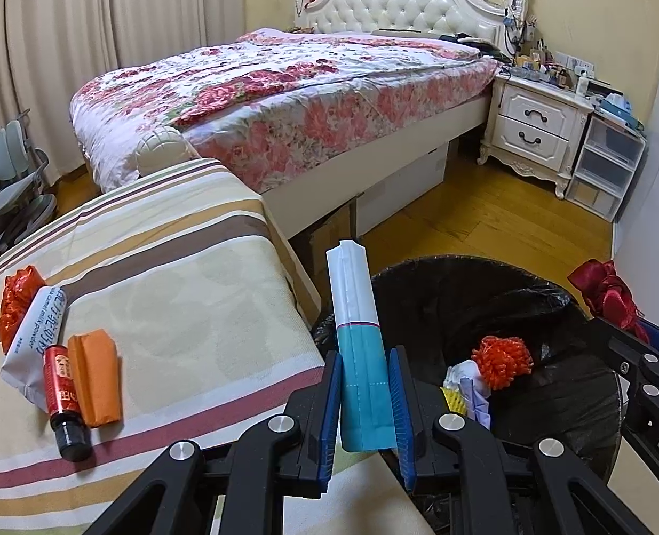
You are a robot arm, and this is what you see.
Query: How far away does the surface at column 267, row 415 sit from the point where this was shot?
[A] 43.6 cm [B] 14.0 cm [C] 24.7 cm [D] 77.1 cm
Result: [B] 14.0 cm
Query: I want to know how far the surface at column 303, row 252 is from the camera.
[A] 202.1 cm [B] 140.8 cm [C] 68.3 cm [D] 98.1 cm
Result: [D] 98.1 cm
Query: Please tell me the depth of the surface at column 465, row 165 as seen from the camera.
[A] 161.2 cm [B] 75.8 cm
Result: [A] 161.2 cm
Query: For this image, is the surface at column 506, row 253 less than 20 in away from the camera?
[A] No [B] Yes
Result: [A] No
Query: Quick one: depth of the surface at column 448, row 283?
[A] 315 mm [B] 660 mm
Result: [A] 315 mm
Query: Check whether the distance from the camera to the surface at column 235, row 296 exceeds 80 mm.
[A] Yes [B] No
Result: [A] Yes
